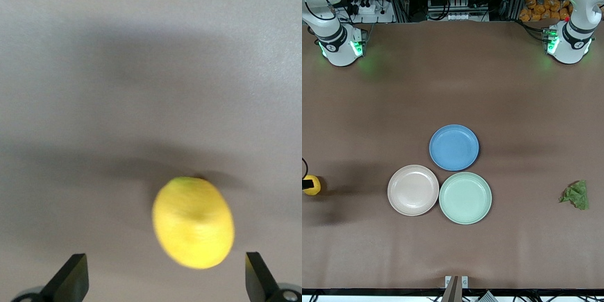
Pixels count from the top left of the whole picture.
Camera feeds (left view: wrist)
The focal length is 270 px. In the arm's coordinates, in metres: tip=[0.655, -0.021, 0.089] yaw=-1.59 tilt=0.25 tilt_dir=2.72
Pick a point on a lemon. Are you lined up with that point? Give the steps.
Lemon: at (193, 222)
Spot straight below the gripper: (173, 227)
Error right in the picture ≈ 0.015 m
Error up in the picture ≈ 0.005 m
Picture right, in the arm's axes = (cos(yaw), sin(yaw)) = (cos(-1.59), sin(-1.59)) = (-0.019, -1.000)
Picture up, in the arm's axes = (-sin(yaw), cos(yaw)) = (1.000, -0.019)
Move = error right × picture right + error up × picture up = 0.015 × (-0.019, -1.000) + 0.005 × (1.000, -0.019) = (0.005, -0.015) m
Target = tip + move = (0.655, -0.021) + (0.005, -0.015) = (0.660, -0.036) m
Length of the move = √(0.005² + (-0.015)²) = 0.016 m
Lined up (within 0.02 m)? 0.016 < 0.02, so yes
